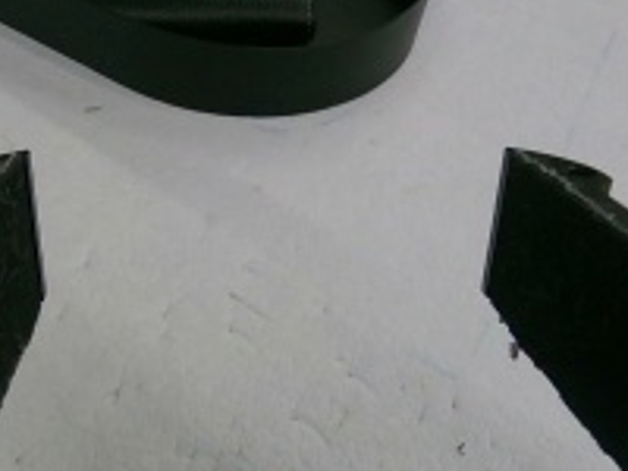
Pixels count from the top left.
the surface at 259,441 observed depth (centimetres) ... 16.7
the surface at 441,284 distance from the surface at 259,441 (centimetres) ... 7.4
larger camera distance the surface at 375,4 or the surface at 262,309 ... surface at 375,4
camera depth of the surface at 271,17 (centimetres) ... 25.4
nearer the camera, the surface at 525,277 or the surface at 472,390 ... surface at 525,277
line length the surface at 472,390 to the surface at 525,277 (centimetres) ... 8.9
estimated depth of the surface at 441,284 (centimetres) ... 20.9
